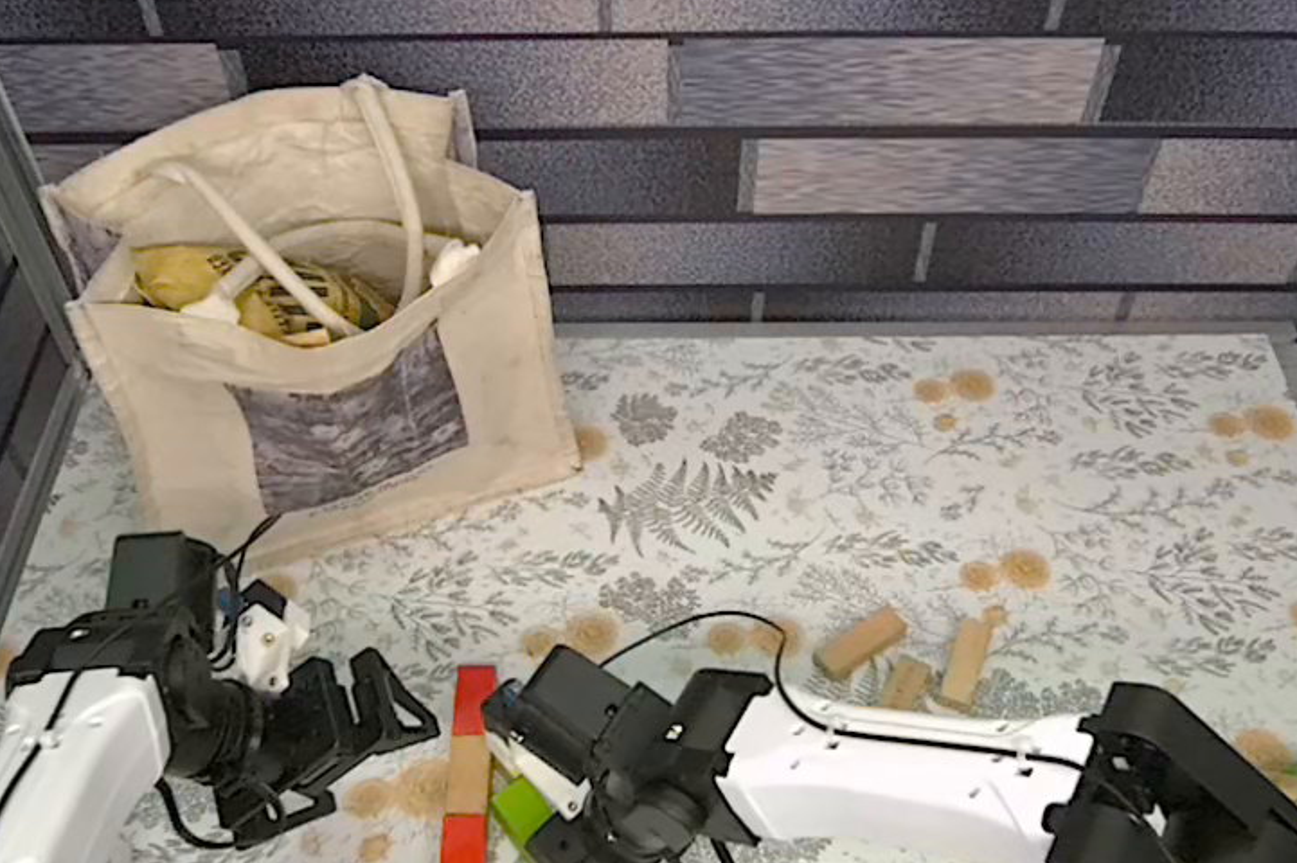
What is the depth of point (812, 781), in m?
0.599
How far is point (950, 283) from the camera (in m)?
1.242
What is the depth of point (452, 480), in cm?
106.8
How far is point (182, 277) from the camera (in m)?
0.921
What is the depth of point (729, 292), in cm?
124.8
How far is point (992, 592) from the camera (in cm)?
106.1
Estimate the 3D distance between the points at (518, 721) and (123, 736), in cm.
21.8
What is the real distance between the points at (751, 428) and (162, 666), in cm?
64.0
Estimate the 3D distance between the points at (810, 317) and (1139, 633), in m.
0.437
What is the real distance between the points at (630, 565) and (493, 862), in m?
0.269
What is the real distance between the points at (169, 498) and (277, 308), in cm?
18.3
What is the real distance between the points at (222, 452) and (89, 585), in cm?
21.0
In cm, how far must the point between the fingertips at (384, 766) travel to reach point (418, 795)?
9.5
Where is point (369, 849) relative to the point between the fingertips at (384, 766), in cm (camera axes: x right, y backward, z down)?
-2.2, -6.0, 7.3
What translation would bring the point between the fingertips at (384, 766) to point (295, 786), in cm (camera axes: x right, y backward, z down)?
-3.3, 9.2, -1.1
